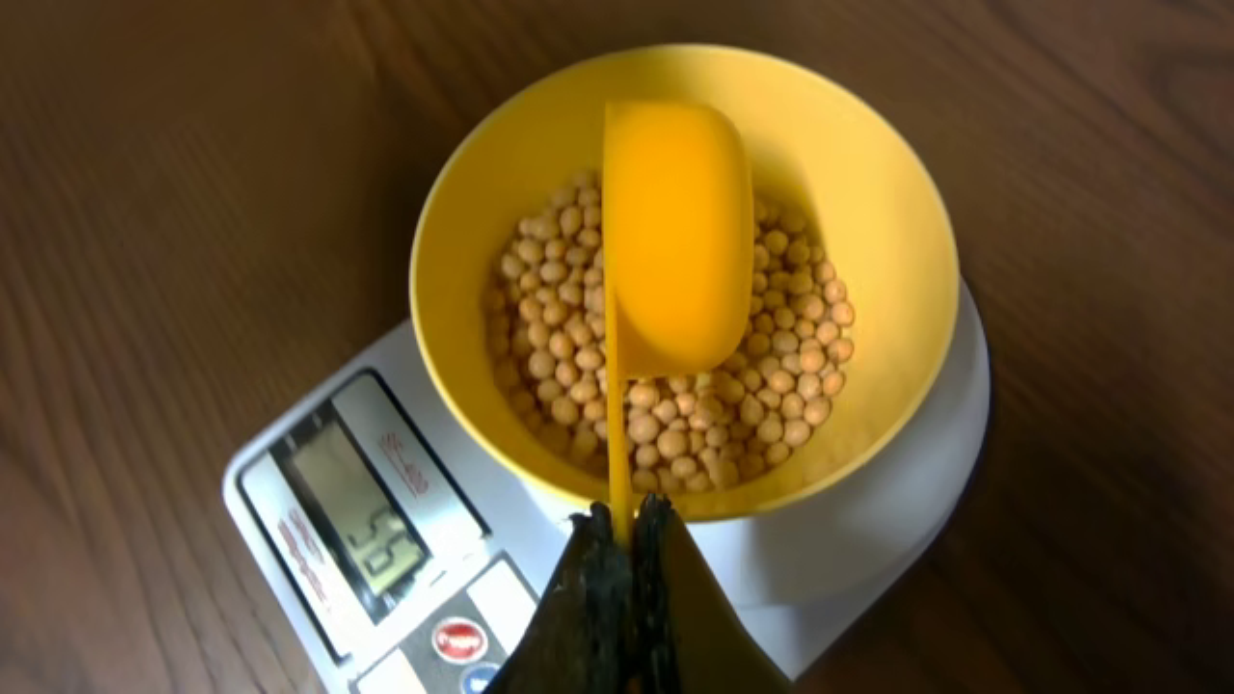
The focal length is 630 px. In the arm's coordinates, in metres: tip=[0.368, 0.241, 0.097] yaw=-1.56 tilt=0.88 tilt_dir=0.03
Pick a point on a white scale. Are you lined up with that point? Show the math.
White scale: pixel (405, 540)
Where the gripper would land if lowered straight down: (619, 608)
Error right in the picture ≈ -0.061 m
Error up in the picture ≈ 0.016 m
Picture right, in the arm's axes = (cos(yaw), sin(yaw)) = (cos(-1.56), sin(-1.56)) = (0.011, -1.000)
Picture up, in the arm's axes = (-sin(yaw), cos(yaw)) = (1.000, 0.011)
Move = error right · picture right + error up · picture up = -0.061 · (0.011, -1.000) + 0.016 · (1.000, 0.011) = (0.015, 0.061) m
New position = tip + move = (0.368, 0.241) + (0.015, 0.061) = (0.383, 0.302) m
Length of the move = √(0.015² + 0.061²) = 0.063 m
Lined up (within 0.02 m)? 0.063 ≥ 0.02, so no
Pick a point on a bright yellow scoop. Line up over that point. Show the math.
Bright yellow scoop: pixel (679, 195)
Where the gripper would land if lowered straight down: (619, 608)
Error right in the picture ≈ 0.014 m
Error up in the picture ≈ 0.069 m
Picture right, in the arm's axes = (cos(yaw), sin(yaw)) = (cos(-1.56), sin(-1.56)) = (0.011, -1.000)
Picture up, in the arm's axes = (-sin(yaw), cos(yaw)) = (1.000, 0.011)
Move = error right · picture right + error up · picture up = 0.014 · (0.011, -1.000) + 0.069 · (1.000, 0.011) = (0.069, -0.013) m
New position = tip + move = (0.368, 0.241) + (0.069, -0.013) = (0.437, 0.228) m
Length of the move = √(0.069² + (-0.013)²) = 0.070 m
Lined up to begin with (within 0.02 m)? 0.070 ≥ 0.02, so no
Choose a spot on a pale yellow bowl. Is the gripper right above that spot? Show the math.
Pale yellow bowl: pixel (833, 160)
Where the gripper would land if lowered straight down: (619, 608)
Error right in the picture ≈ 0.055 m
Error up in the picture ≈ 0.100 m
Picture right, in the arm's axes = (cos(yaw), sin(yaw)) = (cos(-1.56), sin(-1.56)) = (0.011, -1.000)
Picture up, in the arm's axes = (-sin(yaw), cos(yaw)) = (1.000, 0.011)
Move = error right · picture right + error up · picture up = 0.055 · (0.011, -1.000) + 0.100 · (1.000, 0.011) = (0.101, -0.054) m
New position = tip + move = (0.368, 0.241) + (0.101, -0.054) = (0.469, 0.187) m
Length of the move = √(0.101² + (-0.054)²) = 0.115 m
Lined up (within 0.02 m)? 0.115 ≥ 0.02, so no
